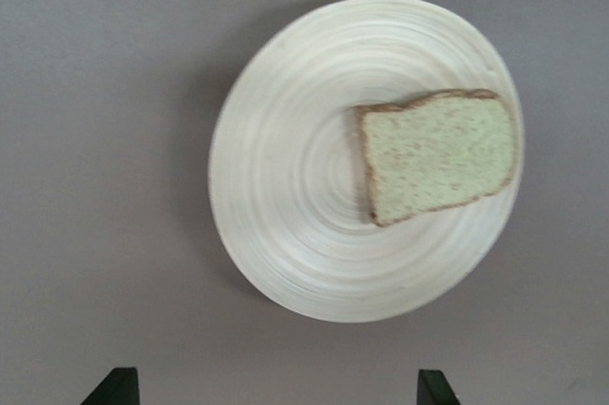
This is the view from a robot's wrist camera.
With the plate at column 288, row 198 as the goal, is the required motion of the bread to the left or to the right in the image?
left
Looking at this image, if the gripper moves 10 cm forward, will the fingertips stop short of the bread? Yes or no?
yes
